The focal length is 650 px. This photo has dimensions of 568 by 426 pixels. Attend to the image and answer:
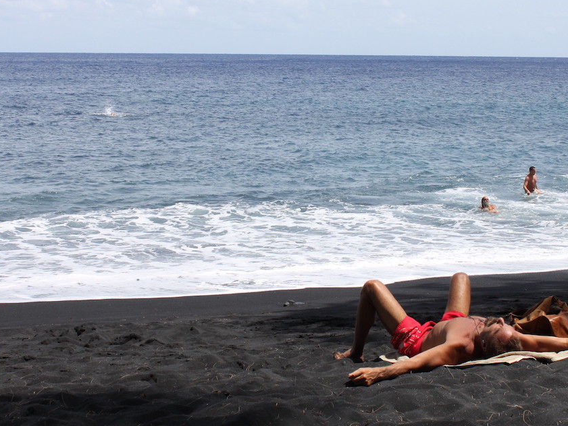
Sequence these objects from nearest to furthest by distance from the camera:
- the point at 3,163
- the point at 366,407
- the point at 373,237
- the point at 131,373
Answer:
the point at 366,407
the point at 131,373
the point at 373,237
the point at 3,163

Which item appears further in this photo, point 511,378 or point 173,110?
point 173,110

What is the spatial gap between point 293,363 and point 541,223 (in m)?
10.4

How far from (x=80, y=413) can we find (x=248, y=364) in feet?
5.02

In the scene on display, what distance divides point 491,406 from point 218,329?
367 cm

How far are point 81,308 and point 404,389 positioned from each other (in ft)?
17.8

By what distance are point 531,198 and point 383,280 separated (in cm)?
928

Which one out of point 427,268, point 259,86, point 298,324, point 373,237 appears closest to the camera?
point 298,324

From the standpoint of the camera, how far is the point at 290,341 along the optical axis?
6.29 meters

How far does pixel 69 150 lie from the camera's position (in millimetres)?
25251

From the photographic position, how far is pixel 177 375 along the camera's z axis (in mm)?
5053

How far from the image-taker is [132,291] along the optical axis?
931cm

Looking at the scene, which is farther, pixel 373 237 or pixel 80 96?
pixel 80 96

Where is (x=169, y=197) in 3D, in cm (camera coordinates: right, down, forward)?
(-304, -41, 1743)

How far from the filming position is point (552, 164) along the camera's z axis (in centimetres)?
2318

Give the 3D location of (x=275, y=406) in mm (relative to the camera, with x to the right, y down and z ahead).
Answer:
(-53, 1194, 4007)

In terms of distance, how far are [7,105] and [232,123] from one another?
16.9m

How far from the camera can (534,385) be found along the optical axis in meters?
4.11

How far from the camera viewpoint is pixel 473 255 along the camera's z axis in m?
11.4

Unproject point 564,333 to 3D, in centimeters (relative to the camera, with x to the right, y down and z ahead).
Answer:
(216, 92, 491)

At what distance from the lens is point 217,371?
5245mm

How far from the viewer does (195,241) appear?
12.6 m
